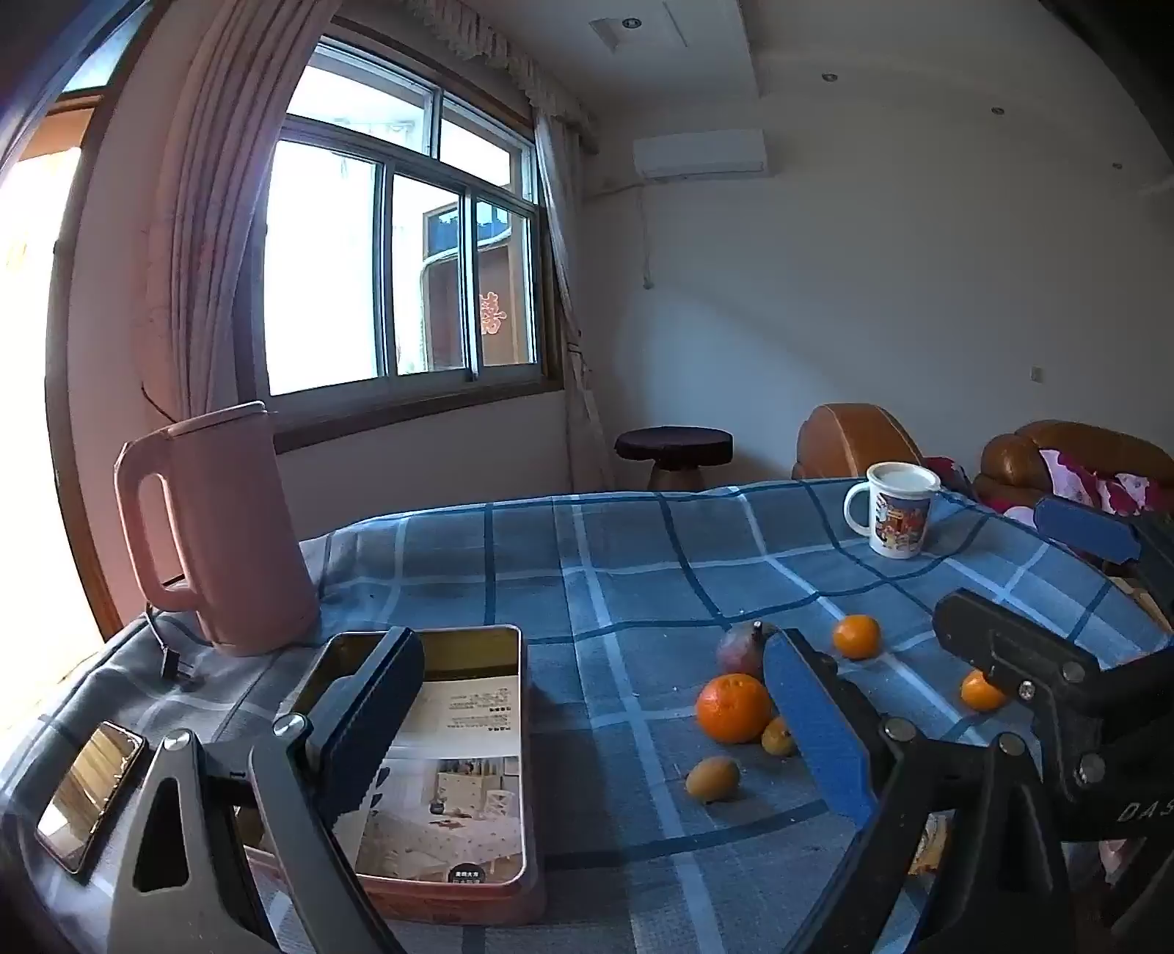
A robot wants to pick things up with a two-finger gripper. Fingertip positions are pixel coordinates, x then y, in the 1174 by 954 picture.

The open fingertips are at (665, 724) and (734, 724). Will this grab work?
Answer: No

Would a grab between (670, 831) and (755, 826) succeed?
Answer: No

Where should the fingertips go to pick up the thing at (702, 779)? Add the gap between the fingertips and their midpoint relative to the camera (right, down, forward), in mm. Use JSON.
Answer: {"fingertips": [[682, 765], [743, 810]], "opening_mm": 48, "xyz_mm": [66, 154, 206]}

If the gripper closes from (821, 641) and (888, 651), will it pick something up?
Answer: Yes

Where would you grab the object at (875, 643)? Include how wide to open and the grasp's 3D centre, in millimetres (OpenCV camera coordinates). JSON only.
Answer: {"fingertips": [[809, 639], [899, 650]], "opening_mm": 80, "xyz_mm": [212, 112, 305]}

